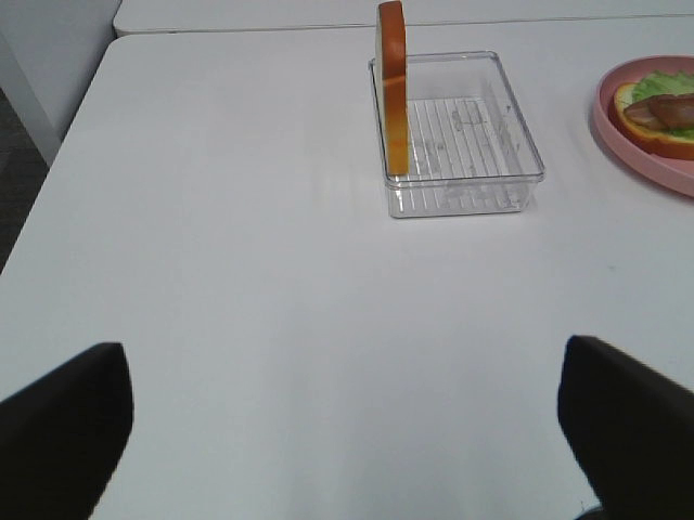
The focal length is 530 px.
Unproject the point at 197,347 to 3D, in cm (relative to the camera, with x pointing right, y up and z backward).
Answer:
(-10.9, -8.3, -39.9)

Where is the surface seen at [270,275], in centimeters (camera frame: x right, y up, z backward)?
(-6.1, -3.3, -44.0)

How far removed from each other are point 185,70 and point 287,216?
0.890 ft

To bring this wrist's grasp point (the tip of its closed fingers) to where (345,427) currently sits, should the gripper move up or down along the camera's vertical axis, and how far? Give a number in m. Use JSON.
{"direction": "down", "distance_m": 0.096}

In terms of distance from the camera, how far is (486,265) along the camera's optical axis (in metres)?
0.443

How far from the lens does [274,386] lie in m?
0.378

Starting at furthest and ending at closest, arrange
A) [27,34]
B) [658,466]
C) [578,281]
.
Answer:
1. [27,34]
2. [578,281]
3. [658,466]

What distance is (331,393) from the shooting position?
0.373 metres

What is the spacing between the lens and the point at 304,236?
1.534 ft

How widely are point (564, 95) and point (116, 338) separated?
20.05 inches

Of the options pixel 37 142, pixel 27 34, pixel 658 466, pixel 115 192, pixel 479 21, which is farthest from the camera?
pixel 479 21

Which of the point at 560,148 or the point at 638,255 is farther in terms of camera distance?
the point at 560,148

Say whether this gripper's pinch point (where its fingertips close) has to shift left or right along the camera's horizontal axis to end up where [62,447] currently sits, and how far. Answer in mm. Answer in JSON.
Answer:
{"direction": "left", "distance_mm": 49}

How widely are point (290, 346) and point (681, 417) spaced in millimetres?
333

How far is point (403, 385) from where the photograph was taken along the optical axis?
1.235 feet

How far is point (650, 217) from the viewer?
0.475 m

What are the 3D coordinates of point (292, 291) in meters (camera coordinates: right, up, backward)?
(-0.042, -0.045, -0.430)

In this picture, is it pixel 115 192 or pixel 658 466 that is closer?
pixel 658 466

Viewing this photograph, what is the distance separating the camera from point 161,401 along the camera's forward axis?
372 millimetres

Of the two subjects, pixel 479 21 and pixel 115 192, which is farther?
pixel 479 21

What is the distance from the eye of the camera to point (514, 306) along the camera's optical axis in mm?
418

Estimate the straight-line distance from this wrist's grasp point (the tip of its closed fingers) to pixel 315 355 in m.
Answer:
0.278

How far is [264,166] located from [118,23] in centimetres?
35.4

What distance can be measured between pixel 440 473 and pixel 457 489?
13mm

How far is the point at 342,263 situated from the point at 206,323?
118 mm

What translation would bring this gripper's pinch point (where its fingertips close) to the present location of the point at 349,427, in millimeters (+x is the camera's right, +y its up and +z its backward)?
(3, -96, -237)

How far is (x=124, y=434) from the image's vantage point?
117 millimetres
